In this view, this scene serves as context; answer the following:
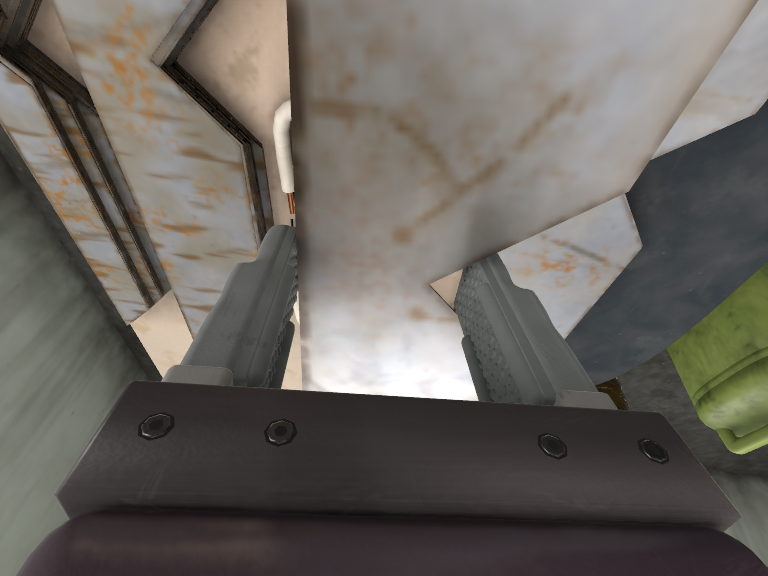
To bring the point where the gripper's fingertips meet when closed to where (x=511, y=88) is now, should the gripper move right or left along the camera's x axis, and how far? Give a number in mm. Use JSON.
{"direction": "right", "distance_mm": 32}

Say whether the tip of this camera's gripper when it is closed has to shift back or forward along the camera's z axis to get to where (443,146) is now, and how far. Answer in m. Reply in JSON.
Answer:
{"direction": "back", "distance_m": 0.045}

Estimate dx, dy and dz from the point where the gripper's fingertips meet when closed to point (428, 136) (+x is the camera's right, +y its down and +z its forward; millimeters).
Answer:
(13, -33, -47)

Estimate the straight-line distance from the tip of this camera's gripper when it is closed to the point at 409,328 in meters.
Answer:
0.031

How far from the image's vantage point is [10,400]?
1266mm

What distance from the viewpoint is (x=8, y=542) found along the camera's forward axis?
1.338 m

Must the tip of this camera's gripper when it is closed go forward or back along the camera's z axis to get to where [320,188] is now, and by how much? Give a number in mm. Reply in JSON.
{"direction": "back", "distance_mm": 34}

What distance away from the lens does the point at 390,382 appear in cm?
20.1

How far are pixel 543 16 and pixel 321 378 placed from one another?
0.559ft

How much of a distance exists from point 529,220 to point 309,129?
0.072 m

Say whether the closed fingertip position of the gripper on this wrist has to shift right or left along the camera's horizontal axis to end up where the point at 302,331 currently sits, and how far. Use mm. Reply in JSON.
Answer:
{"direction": "left", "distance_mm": 35}

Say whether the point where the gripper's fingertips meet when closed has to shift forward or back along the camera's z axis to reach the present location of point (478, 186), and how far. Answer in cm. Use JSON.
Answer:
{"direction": "back", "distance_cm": 3.7}

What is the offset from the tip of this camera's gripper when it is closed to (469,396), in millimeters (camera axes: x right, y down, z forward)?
(46, 65, 53)

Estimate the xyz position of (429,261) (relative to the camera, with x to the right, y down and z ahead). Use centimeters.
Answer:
(1.6, -0.9, 13.9)

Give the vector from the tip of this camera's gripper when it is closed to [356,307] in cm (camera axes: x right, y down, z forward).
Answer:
(-1.0, 1.6, 0.6)

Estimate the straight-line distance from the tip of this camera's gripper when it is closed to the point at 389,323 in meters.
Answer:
0.026

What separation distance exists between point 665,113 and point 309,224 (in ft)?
0.338

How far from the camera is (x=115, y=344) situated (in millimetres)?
1733

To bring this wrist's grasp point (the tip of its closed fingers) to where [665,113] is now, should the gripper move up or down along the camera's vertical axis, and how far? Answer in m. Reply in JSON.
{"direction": "up", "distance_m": 0.036}

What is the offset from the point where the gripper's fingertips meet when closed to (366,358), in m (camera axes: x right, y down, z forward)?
(-0.007, 0.041, 0.032)
